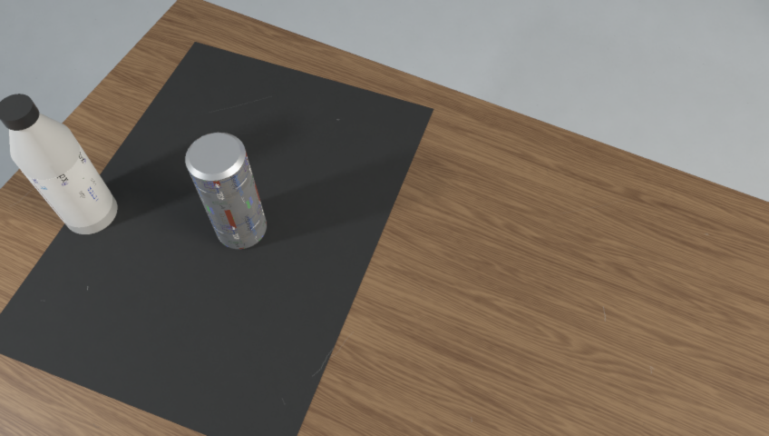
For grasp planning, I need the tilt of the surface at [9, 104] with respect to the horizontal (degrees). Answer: 0
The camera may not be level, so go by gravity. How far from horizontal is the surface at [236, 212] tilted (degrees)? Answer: 90
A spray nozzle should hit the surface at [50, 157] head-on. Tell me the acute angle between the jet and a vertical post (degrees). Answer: 67
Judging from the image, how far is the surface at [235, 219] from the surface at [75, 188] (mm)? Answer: 156
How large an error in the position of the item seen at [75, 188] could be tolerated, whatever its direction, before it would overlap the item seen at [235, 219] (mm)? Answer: 112
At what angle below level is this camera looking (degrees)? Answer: 59
